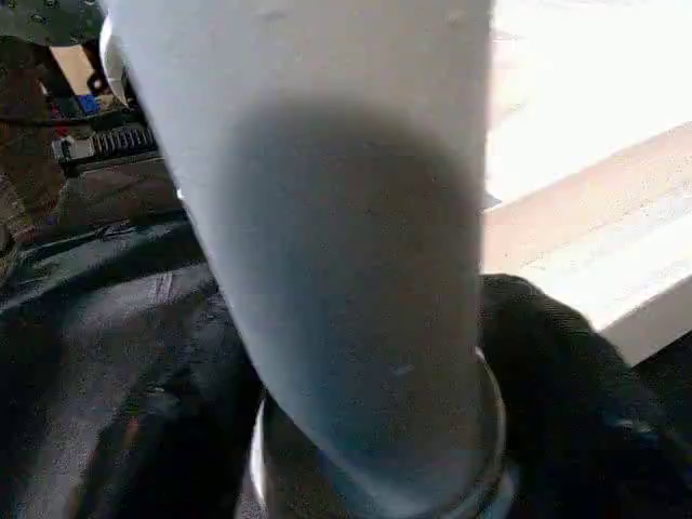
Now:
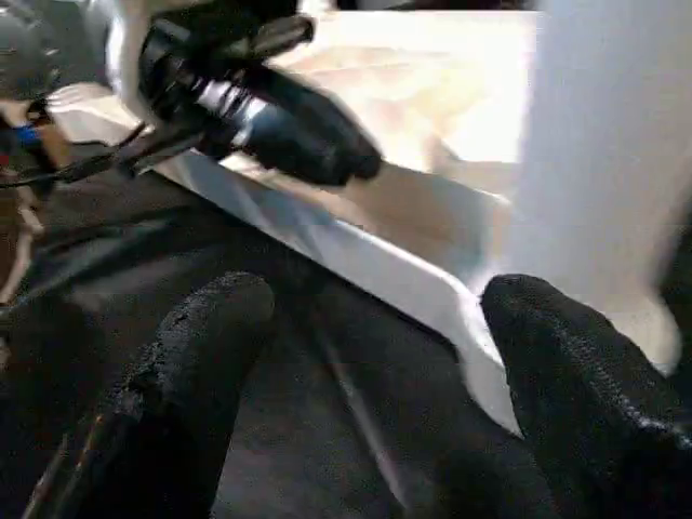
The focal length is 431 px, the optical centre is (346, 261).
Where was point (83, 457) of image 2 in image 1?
on the gripper
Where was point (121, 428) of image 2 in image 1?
on the gripper
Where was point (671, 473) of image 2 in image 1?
on the gripper
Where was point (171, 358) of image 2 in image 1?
on the gripper
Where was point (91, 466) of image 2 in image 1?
on the gripper
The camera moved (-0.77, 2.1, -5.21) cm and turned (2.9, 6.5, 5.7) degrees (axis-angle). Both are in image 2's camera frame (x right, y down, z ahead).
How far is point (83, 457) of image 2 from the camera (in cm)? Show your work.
Match in image 1: it moves with the camera, so can't triangulate
Estimated depth ~ 5.7 cm
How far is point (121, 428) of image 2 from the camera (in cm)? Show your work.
Match in image 1: it moves with the camera, so can't triangulate
Estimated depth ~ 6.0 cm
